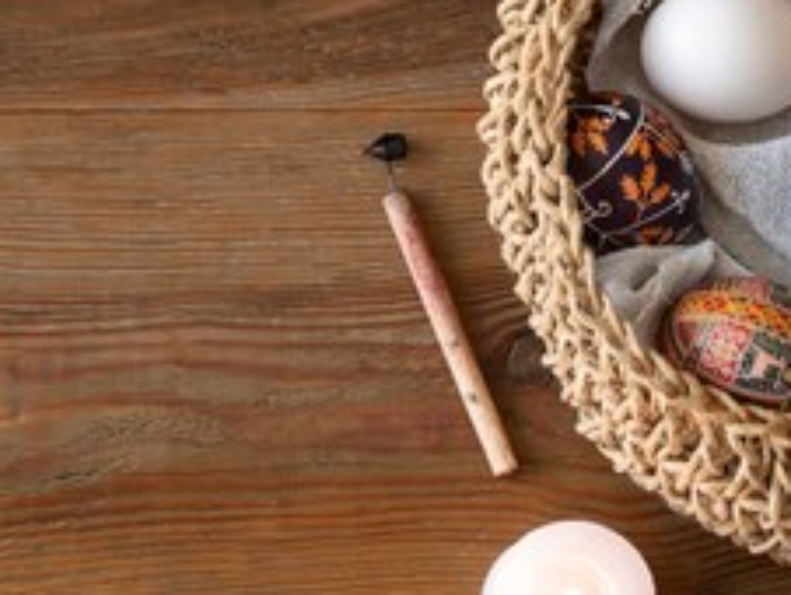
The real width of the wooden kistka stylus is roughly 0.3 inches.
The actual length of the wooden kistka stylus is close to 4.6 inches.
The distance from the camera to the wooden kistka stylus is 43.8 inches.
